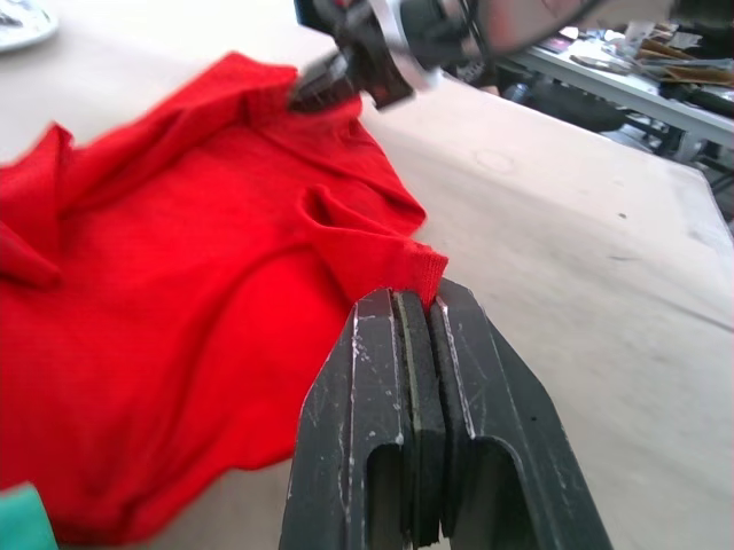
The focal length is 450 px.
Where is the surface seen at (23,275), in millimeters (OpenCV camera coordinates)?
(-136, 1, 176)

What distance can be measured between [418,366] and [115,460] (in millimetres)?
112

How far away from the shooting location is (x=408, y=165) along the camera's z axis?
35.4cm

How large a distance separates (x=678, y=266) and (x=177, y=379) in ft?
1.149

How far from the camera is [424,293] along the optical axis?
0.269 ft

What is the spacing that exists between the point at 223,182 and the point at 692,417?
277mm

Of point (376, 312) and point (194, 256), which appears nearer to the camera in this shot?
point (376, 312)

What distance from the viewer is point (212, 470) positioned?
0.142 metres

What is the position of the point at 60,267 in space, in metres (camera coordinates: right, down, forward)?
(-0.130, -0.003, 0.189)

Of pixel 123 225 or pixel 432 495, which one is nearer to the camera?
pixel 432 495

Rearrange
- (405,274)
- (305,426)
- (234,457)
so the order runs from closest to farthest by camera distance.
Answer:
(305,426)
(405,274)
(234,457)

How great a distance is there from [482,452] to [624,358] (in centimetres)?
22.4

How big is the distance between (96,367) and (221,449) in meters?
0.054

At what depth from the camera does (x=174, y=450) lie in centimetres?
14.2

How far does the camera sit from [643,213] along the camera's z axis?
1.300ft

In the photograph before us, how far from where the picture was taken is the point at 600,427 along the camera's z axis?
201 millimetres

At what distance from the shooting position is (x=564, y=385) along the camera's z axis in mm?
215

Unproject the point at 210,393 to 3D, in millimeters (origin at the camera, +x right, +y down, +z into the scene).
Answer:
(-57, 43, 162)

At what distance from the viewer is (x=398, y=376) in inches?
2.51

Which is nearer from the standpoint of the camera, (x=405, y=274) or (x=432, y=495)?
(x=432, y=495)

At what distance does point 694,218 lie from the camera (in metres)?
0.419

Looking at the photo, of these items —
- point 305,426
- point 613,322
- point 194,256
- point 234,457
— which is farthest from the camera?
point 613,322

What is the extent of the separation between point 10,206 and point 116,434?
114 millimetres
